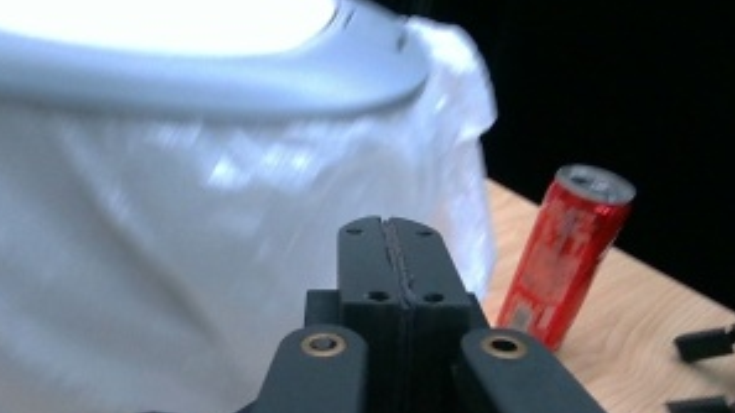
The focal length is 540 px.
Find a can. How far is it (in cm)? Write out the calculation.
Location: (567, 255)
Edges: (530, 236), (594, 268)
Size in pixels = √((594 - 530)² + (268 - 236)²) = 72 px
Physical size ≈ 5.1 cm
Depth = focal length × physical size / size in pixels = 540 × 5.1 / 72 = 38.2 cm
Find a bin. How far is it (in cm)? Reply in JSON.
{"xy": [70, 236], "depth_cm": 13.0}
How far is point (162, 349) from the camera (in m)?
0.150
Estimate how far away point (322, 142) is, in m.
0.133
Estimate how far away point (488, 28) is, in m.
1.466
